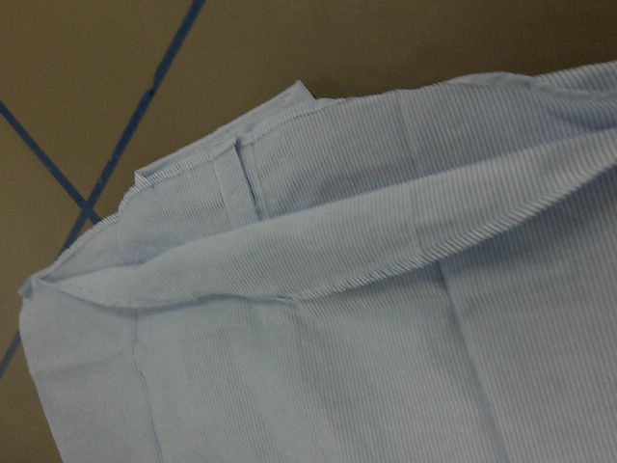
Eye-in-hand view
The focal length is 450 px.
> How far away does point x=157, y=209 sit from the point where this was shot (m)?
0.353
> Guess how far point x=15, y=103 is from the lens. Measure in m.
0.440
> Tell me the distance from the viewpoint to point x=85, y=156. Measure in m.
0.401
> depth from camera for point x=298, y=337
Measure in m.
0.308
> Distance of point x=135, y=231 from the lens (m)?
0.367
> depth of point x=90, y=349
Measure in m.
0.393
